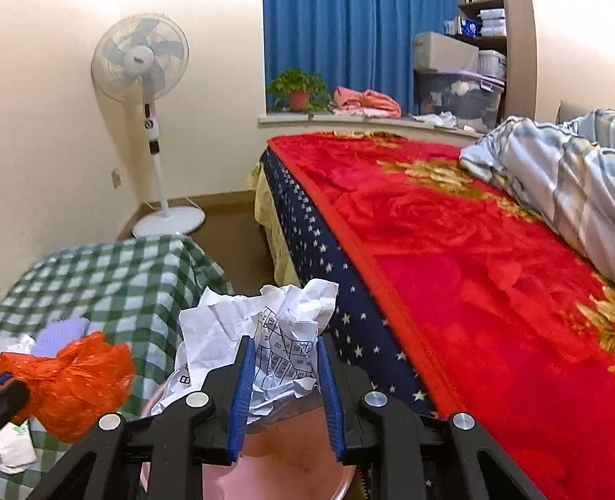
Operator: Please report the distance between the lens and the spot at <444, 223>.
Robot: 39.2 centimeters, roughly.
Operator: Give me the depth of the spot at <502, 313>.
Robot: Looks like 22.8 centimeters.
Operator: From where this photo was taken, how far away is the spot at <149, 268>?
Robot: Roughly 49.9 centimeters.
